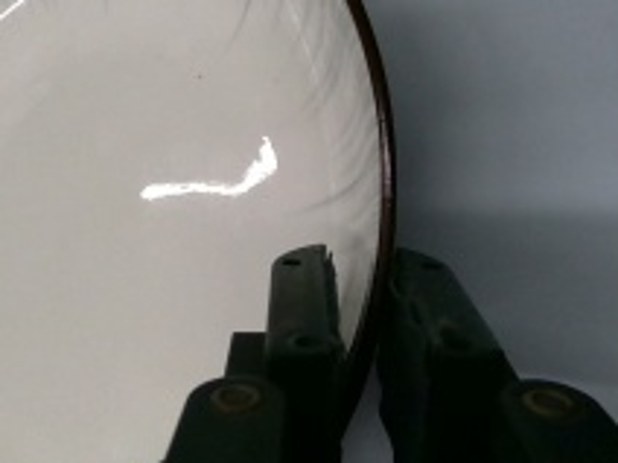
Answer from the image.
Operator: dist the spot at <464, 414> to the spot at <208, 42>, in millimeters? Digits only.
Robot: 109
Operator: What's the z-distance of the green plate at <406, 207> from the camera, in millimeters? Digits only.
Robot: Not in the image
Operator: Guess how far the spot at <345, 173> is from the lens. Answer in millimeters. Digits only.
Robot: 111
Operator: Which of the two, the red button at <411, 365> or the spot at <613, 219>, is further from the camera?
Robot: Not found
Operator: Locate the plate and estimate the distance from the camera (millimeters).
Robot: <112, 193>, 165 millimetres
